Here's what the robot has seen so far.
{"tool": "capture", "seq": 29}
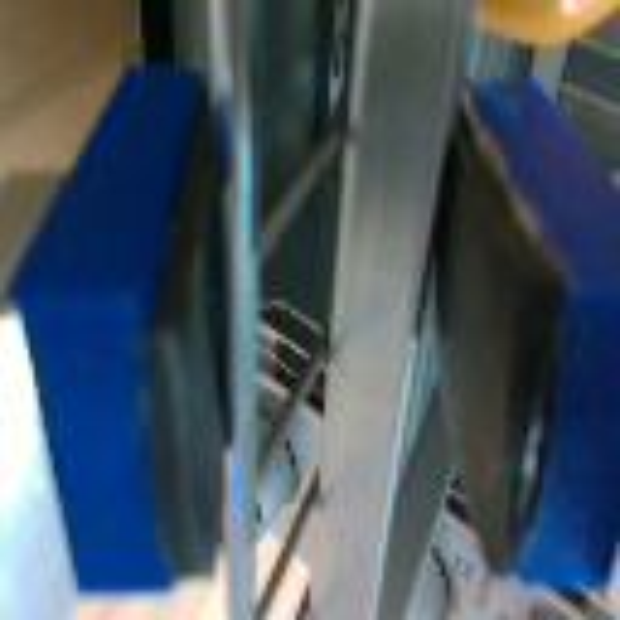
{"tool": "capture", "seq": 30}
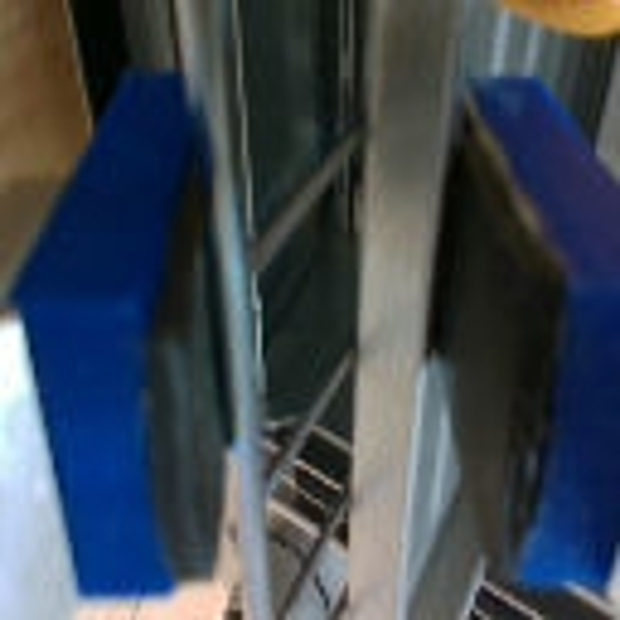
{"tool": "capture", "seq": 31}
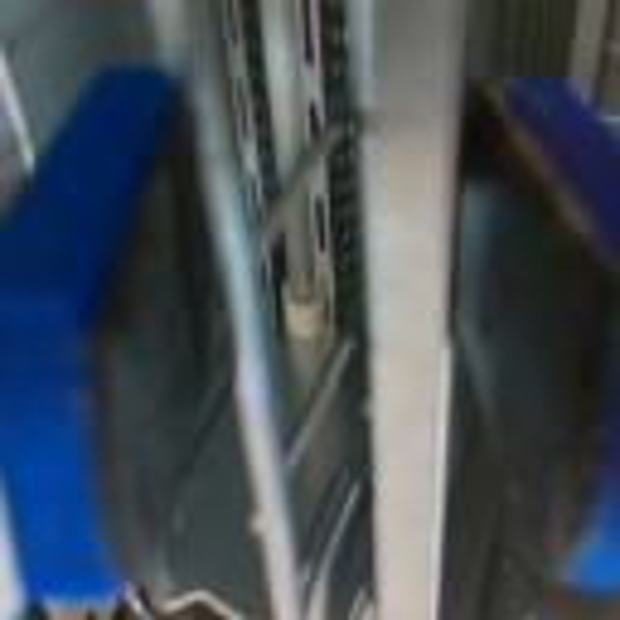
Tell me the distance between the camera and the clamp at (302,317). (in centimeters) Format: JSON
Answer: {"answer_cm": 21.6}
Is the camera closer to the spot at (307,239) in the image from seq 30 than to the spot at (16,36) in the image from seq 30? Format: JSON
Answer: {"answer": false}
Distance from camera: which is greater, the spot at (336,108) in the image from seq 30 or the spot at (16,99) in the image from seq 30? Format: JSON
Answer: {"answer": "spot at (336,108) in the image from seq 30"}
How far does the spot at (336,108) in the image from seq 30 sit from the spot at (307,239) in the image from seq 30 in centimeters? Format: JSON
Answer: {"answer_cm": 4.0}
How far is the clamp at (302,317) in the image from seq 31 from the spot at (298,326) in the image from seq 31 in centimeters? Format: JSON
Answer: {"answer_cm": 0.4}
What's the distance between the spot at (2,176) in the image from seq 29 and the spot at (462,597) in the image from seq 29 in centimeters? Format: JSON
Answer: {"answer_cm": 19.2}
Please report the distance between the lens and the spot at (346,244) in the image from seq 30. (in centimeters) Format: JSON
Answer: {"answer_cm": 25.0}
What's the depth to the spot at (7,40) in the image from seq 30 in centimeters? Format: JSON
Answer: {"answer_cm": 13.6}
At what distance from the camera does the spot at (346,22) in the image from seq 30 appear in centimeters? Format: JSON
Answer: {"answer_cm": 22.6}
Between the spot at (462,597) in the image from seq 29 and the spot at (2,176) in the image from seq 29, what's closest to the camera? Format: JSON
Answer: {"answer": "spot at (2,176) in the image from seq 29"}
